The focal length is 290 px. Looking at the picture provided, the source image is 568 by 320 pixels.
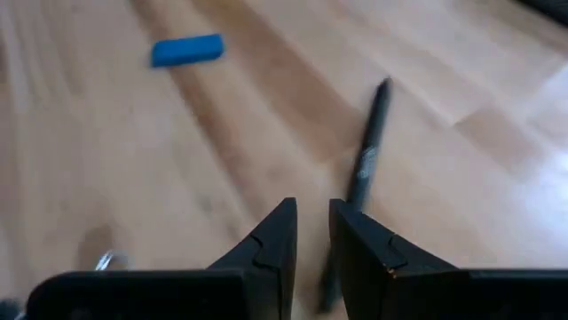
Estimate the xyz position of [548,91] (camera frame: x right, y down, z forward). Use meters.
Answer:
(0.171, -0.046, 0.189)

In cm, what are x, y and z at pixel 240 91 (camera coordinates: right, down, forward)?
(-3.1, -4.4, 18.1)

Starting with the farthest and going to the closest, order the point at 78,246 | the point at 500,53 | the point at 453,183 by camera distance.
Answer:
1. the point at 500,53
2. the point at 453,183
3. the point at 78,246

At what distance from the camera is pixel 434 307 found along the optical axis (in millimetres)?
44

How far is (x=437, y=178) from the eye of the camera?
14.7cm

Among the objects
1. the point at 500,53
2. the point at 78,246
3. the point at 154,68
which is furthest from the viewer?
the point at 500,53

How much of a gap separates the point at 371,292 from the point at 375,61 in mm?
173

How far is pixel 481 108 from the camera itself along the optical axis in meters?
0.177

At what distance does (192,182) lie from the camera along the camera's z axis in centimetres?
14.4

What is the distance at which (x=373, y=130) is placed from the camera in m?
0.163

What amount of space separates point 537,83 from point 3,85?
0.344 meters

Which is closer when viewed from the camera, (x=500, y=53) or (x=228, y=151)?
(x=228, y=151)

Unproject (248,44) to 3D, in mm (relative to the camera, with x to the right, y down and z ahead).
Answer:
(-30, -85, 209)

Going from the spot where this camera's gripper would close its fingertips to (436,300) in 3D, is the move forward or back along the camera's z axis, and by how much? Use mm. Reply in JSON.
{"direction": "back", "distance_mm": 66}

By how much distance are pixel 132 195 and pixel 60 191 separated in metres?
0.035

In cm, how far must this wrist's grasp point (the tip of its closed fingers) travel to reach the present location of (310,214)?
2.6

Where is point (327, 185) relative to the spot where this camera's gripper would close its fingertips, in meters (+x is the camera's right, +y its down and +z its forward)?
(0.009, -0.007, 0.034)

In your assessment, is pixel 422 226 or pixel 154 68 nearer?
pixel 422 226

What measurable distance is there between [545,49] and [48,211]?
13.14 inches

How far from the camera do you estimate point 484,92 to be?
0.610ft

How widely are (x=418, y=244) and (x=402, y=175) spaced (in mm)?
35

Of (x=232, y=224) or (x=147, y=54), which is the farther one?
(x=147, y=54)

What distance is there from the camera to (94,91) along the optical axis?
0.177 metres

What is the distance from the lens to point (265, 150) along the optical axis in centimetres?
15.6

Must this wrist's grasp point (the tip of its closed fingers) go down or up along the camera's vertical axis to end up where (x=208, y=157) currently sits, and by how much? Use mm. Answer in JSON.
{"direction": "up", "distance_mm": 20}

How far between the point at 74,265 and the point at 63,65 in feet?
0.461

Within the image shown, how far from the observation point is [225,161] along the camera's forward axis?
15.2 centimetres
